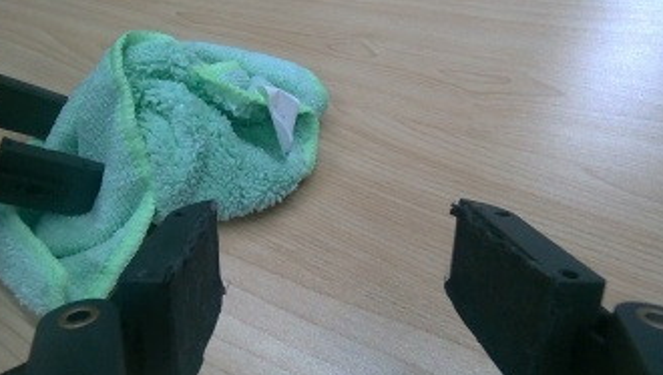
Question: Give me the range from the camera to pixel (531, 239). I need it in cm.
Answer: 8.4 centimeters

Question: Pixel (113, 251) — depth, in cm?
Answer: 15.7 centimeters

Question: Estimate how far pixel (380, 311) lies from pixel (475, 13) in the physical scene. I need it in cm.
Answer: 21.4 centimeters

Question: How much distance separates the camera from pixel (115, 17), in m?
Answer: 0.317 meters

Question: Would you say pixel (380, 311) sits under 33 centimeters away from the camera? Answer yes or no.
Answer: yes

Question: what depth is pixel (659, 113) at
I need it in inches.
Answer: 8.3 inches

